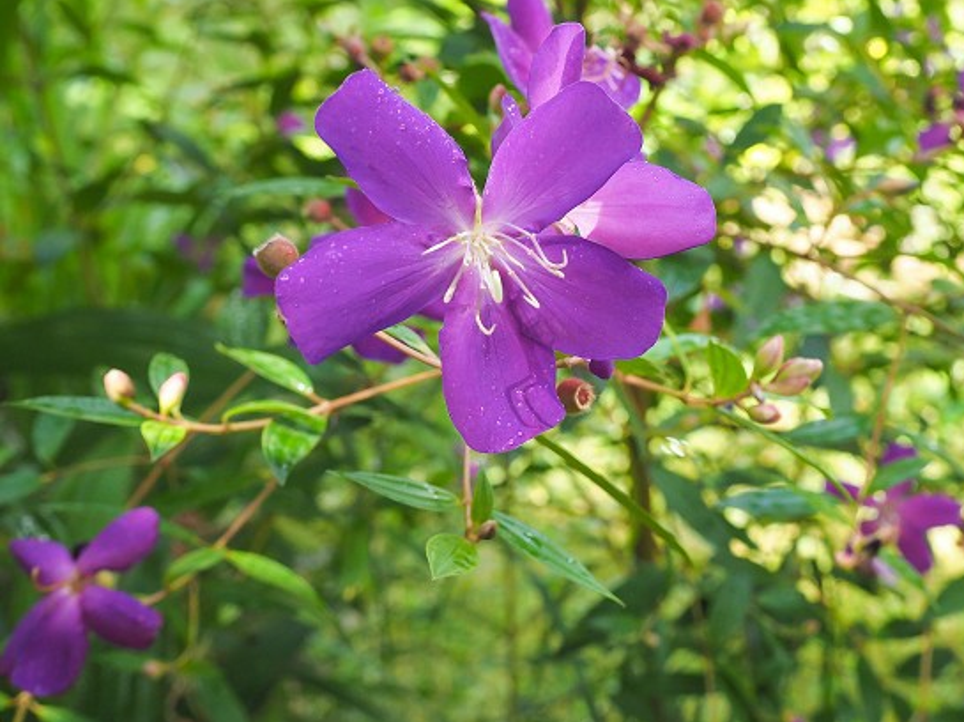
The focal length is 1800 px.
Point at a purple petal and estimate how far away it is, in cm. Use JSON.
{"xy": [496, 376], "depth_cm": 27.9}
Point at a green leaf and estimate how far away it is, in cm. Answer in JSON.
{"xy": [614, 492], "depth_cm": 28.3}
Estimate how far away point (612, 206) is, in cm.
28.9
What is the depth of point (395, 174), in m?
0.28
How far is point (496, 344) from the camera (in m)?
0.28
